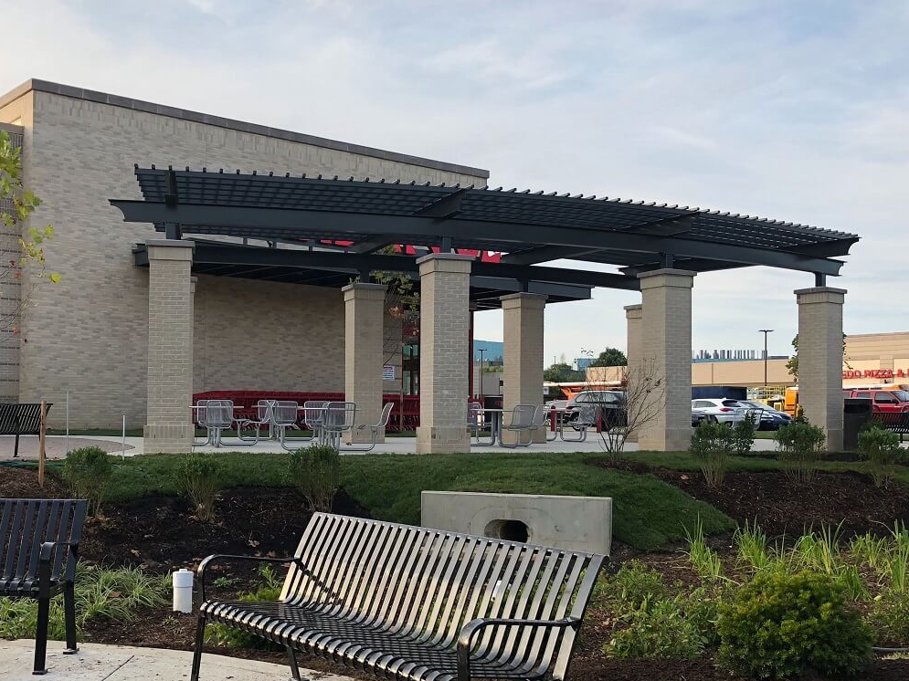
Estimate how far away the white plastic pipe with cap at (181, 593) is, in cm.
699.2
